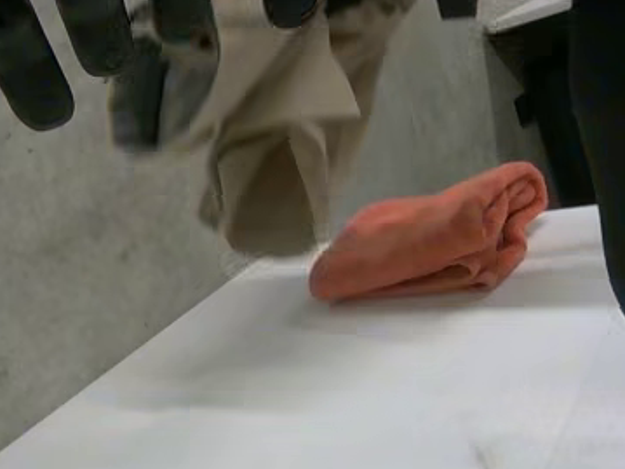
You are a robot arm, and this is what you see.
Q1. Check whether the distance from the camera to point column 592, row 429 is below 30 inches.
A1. yes

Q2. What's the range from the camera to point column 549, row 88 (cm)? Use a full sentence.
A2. The distance from the camera to point column 549, row 88 is 189.8 centimetres.

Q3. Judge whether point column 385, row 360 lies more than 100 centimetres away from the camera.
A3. no

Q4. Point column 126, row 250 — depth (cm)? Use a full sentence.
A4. Relative to the camera, point column 126, row 250 sits at a depth of 83.3 centimetres.

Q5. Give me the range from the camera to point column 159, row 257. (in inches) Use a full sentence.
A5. Looking through the camera, point column 159, row 257 is about 34.2 inches away.

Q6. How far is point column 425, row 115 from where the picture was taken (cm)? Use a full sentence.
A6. Point column 425, row 115 has a depth from the camera of 144.7 centimetres.

